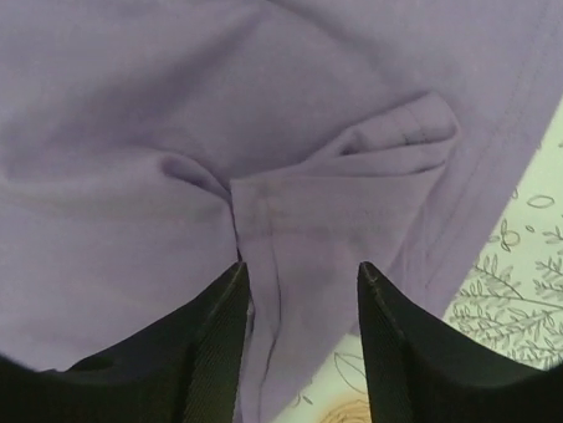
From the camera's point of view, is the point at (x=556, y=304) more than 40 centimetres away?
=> No
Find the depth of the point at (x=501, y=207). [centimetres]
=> The depth is 19.3 centimetres.
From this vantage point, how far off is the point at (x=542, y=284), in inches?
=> Estimated at 7.9 inches.
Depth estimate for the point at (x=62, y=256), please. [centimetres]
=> Approximately 20.3 centimetres.
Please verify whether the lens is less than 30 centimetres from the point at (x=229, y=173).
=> Yes
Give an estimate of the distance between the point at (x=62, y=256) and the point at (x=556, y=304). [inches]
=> It comes to 8.2 inches.
